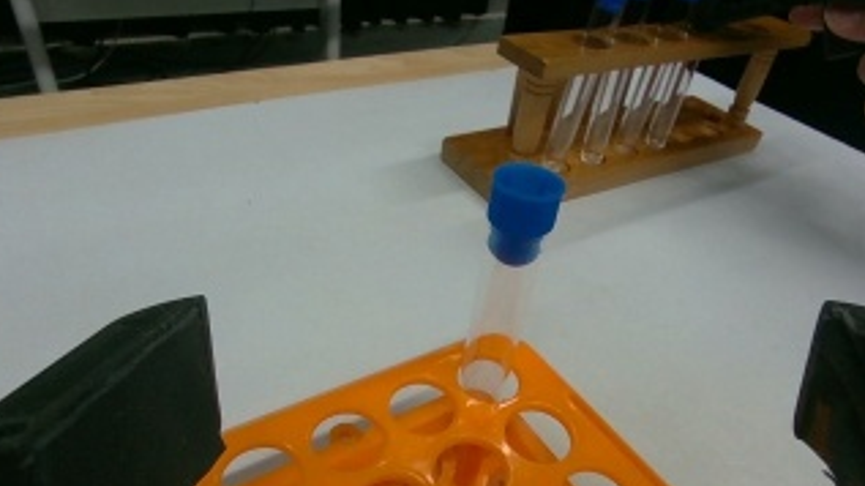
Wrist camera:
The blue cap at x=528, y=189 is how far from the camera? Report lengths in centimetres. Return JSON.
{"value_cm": 12.9}
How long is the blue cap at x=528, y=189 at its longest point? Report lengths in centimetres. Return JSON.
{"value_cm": 2.3}
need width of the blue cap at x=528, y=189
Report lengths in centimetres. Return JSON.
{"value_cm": 1.5}
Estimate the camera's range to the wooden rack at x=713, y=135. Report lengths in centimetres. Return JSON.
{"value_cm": 41.9}
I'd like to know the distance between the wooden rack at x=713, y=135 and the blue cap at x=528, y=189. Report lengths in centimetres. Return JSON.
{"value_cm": 34.8}
